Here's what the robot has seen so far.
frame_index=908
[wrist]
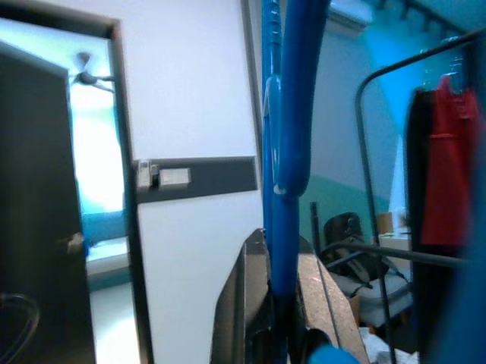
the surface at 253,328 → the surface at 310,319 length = 0.014 m
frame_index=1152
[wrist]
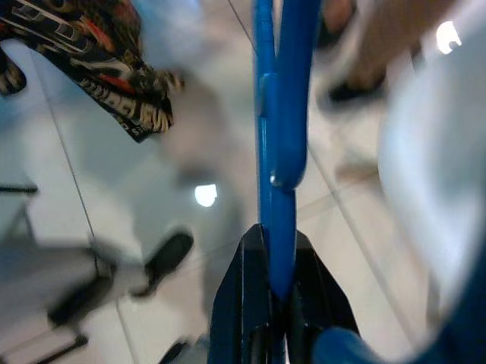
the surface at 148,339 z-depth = 0.680 m
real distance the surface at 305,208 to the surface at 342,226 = 0.088 m
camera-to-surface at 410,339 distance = 0.636 m
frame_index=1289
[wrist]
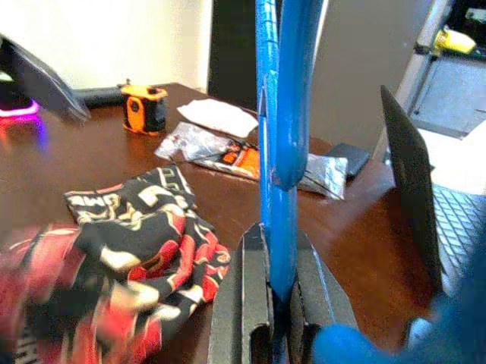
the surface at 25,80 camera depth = 0.206 m
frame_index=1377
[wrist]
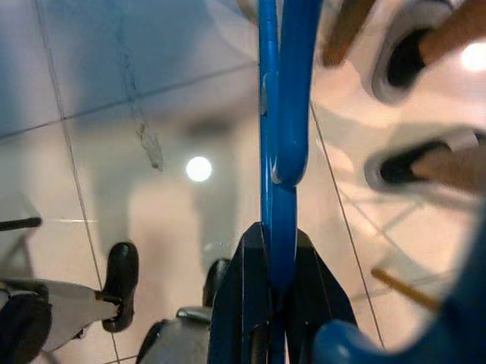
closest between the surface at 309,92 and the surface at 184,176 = The surface at 309,92
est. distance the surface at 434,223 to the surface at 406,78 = 0.324 m
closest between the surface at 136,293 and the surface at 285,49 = The surface at 285,49
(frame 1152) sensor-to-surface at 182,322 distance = 0.673 m
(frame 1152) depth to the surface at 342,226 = 0.678 m
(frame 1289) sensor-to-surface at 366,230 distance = 0.422 m
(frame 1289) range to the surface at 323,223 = 0.423 m
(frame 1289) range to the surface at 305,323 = 0.066 m
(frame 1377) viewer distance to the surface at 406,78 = 0.677 m
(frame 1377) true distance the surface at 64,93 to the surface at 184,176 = 0.340 m
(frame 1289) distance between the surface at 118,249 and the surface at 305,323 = 0.208 m
